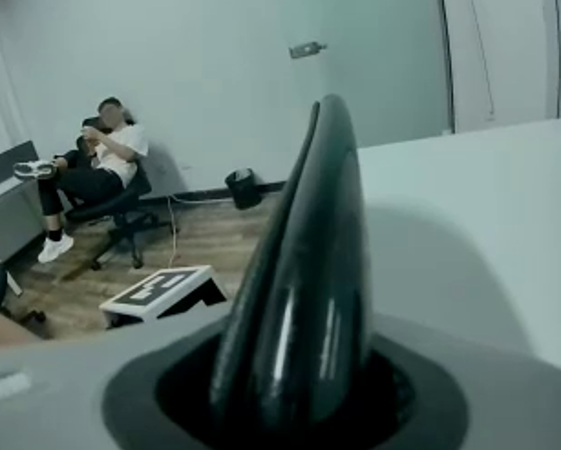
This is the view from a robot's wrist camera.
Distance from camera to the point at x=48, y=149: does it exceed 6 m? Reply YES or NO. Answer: NO.
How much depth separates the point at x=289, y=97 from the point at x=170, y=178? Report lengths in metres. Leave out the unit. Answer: 0.64
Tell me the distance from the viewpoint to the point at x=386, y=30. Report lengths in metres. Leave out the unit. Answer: 1.19
